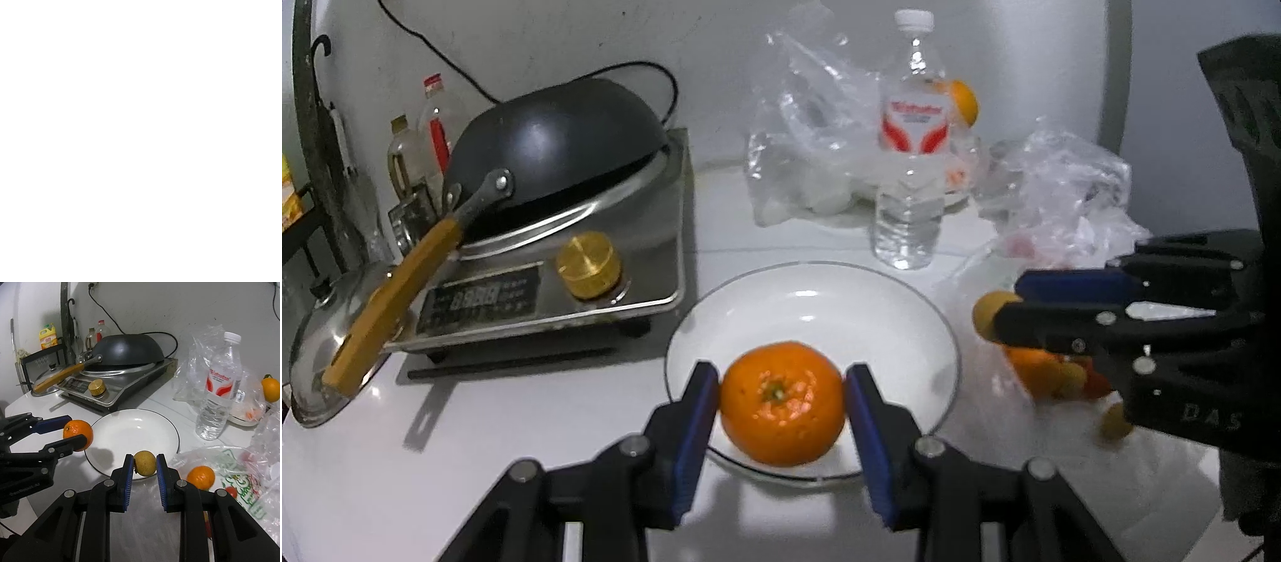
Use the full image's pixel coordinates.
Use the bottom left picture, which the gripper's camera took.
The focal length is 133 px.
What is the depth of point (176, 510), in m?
0.07
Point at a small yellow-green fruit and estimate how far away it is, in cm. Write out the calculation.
Position in the image: (145, 463)
Edges: (144, 450), (145, 477)
Apparent span = sqrt((145 - 144)^2 + (477 - 450)^2) = 27 px
Physical span: about 2.6 cm
Distance from the camera = focal length * physical span / apparent span = 133 * 2.6 / 27 = 12.8 cm
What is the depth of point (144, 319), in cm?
51.0
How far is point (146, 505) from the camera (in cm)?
17.0
